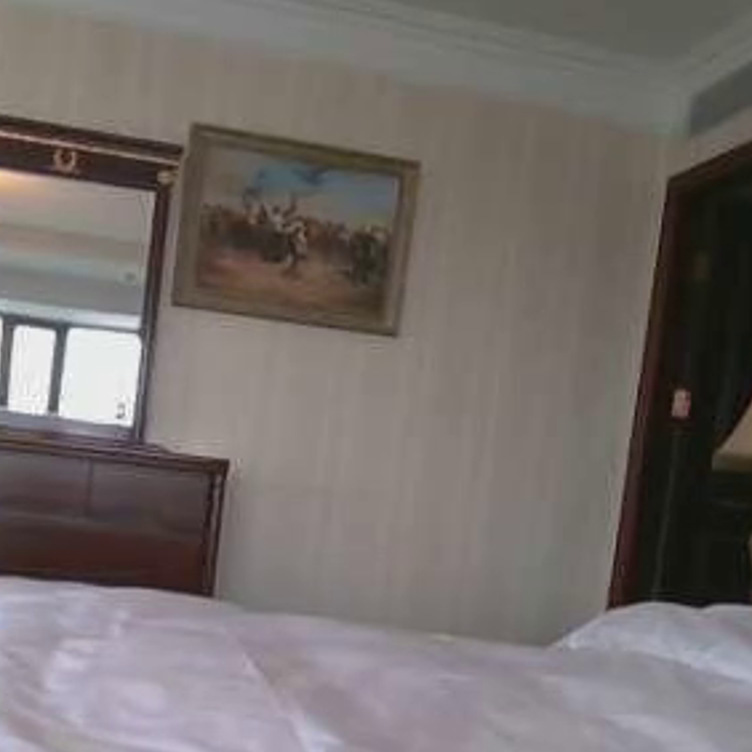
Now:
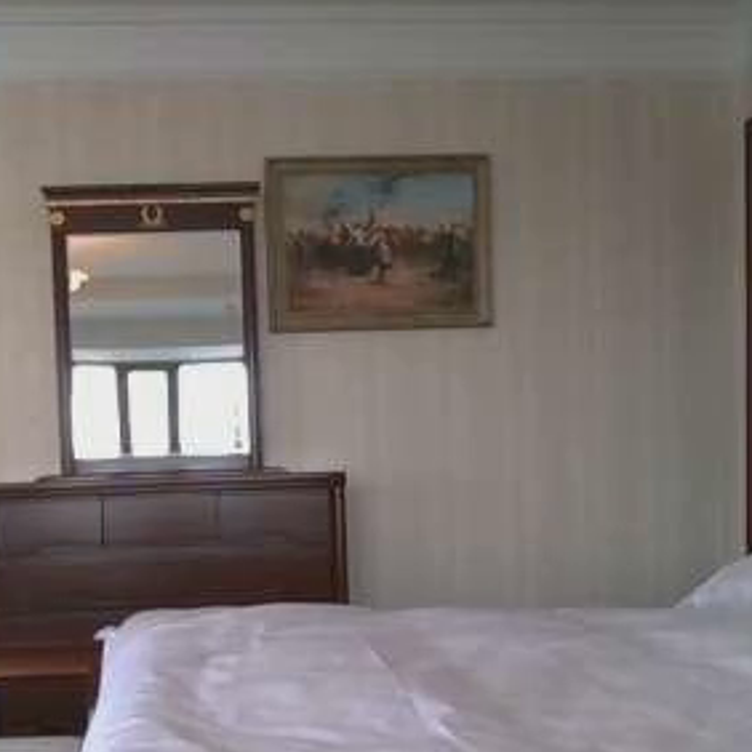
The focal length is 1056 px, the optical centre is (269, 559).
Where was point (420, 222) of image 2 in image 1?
[340, 219]
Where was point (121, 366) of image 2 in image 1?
[8, 317]
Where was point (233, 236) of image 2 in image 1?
[148, 197]
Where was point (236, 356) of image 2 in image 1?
[130, 326]
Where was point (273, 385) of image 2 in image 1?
[166, 359]
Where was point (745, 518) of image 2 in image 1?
[612, 569]
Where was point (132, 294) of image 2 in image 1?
[30, 244]
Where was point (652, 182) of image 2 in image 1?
[571, 222]
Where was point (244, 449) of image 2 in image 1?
[126, 421]
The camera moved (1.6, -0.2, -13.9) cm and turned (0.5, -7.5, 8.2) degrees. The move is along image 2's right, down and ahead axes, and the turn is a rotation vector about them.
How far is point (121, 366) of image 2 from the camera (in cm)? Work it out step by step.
Same point in image 1: (8, 317)
Lens distortion: small
Corrected for the turn = (8, 317) rotated by (-0.5, 7.5, -8.2) degrees = (121, 361)
Disparity in y = 361 − 366 = -5 px, too small to triangulate
Estimated depth ≈ 366.2 cm
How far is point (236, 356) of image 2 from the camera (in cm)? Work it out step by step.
Same point in image 1: (130, 326)
Lens distortion: small
Corrected for the turn = (130, 326) rotated by (-0.5, 7.5, -8.2) degrees = (238, 350)
Disparity in y = 350 − 356 = -6 px, too small to triangulate
Estimated depth ≈ 369.0 cm
